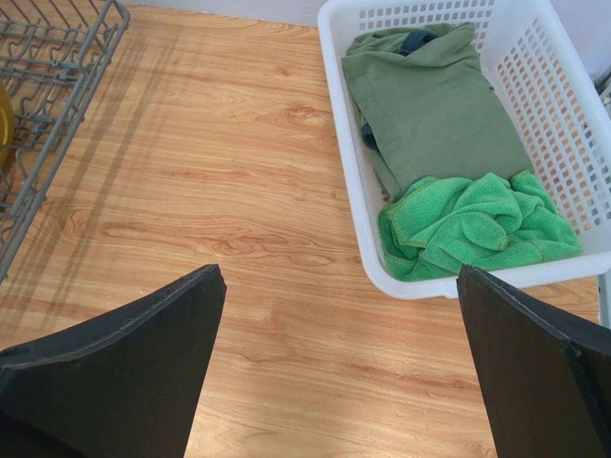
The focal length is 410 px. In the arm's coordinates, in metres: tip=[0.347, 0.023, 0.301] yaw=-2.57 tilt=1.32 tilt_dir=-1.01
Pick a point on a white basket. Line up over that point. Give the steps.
White basket: at (533, 69)
Going straight down, the gripper lands at: (333, 366)
Error right in the picture: about 0.232 m
Error up in the picture: about 0.324 m
Picture right, in the arm's axes = (cos(yaw), sin(yaw)) = (cos(-2.57), sin(-2.57)) = (-0.841, -0.541)
Picture up, in the arm's axes = (-sin(yaw), cos(yaw)) = (0.541, -0.841)
Move = error right * picture right + error up * picture up = 0.232 * (-0.841, -0.541) + 0.324 * (0.541, -0.841) = (-0.020, -0.398) m
Target = tip + move = (0.347, 0.023) + (-0.020, -0.398) = (0.327, -0.375) m
Length of the move = sqrt((-0.020)^2 + (-0.398)^2) = 0.399 m
Lined up before the move (within 0.02 m)? 0.399 >= 0.02, so no
